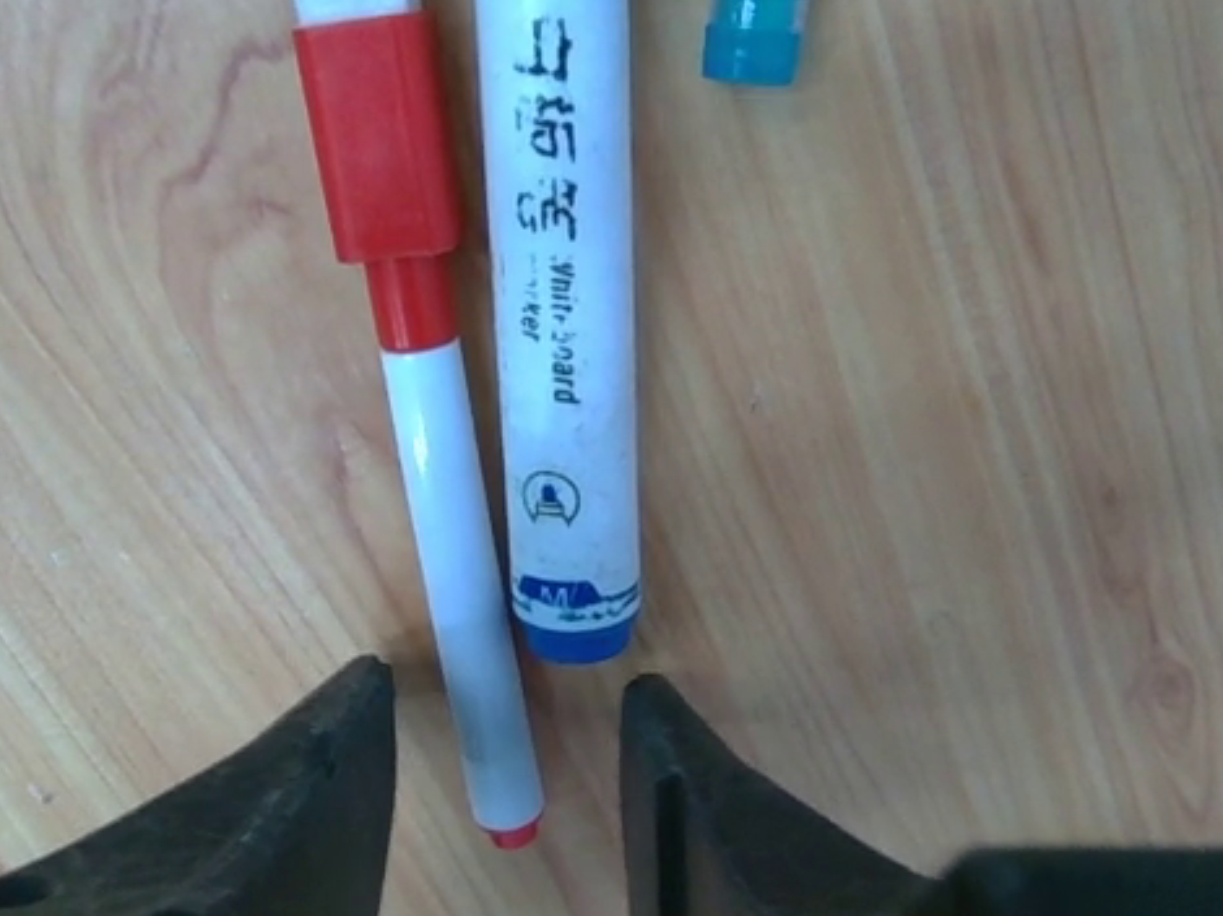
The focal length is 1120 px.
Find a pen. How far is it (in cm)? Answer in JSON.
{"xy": [539, 24], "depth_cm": 10.4}
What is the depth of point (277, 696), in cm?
15.5
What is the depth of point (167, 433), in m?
0.139
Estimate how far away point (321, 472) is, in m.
0.140
